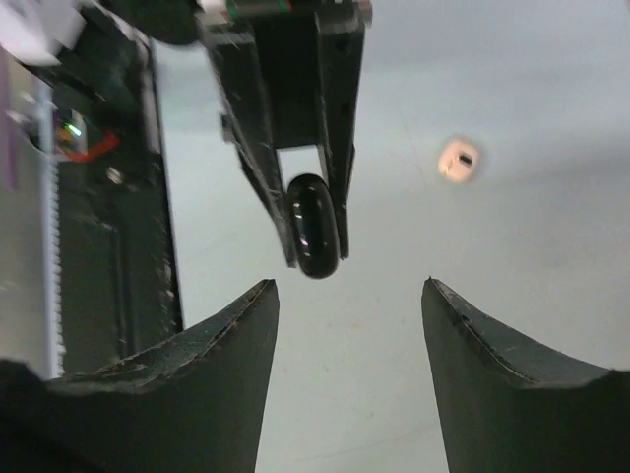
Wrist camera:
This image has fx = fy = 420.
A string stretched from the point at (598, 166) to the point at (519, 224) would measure 6 in.
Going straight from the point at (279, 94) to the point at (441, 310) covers 6 in.
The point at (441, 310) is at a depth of 5 in.
